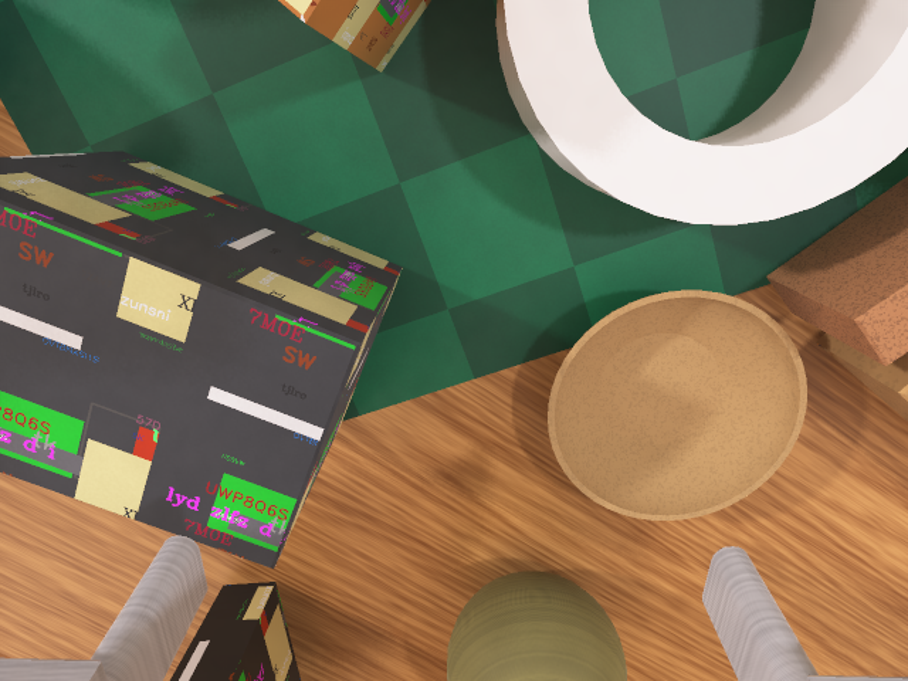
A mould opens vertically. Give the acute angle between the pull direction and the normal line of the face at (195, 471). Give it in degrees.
about 0 deg

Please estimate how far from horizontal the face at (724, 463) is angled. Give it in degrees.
about 44 deg

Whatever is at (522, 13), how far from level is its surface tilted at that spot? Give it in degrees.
about 0 deg

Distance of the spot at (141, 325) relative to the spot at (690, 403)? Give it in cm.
about 18 cm

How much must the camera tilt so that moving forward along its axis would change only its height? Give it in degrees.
about 19 deg

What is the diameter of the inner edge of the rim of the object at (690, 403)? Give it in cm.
about 8 cm

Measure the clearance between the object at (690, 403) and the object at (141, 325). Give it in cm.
about 6 cm

